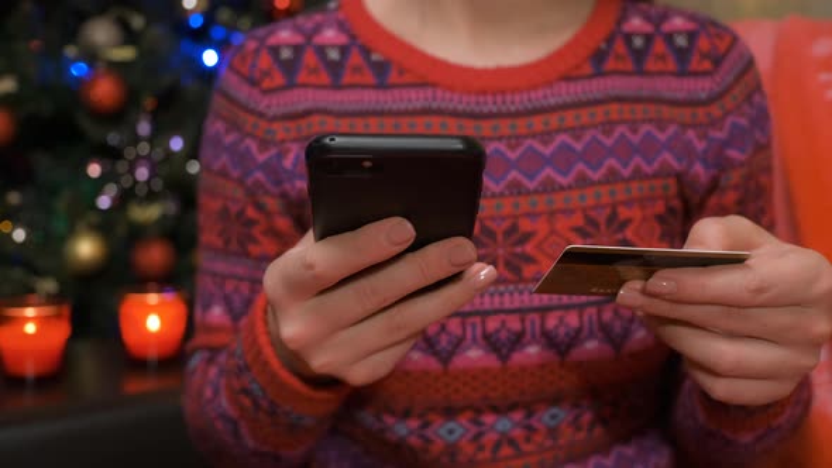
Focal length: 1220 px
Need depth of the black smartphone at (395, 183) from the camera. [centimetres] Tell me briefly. Its depth is about 46.9cm.
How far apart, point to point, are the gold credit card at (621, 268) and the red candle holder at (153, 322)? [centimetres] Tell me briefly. About 68.8cm, straight-line.
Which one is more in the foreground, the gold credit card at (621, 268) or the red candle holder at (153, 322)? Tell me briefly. The gold credit card, by the look of it.
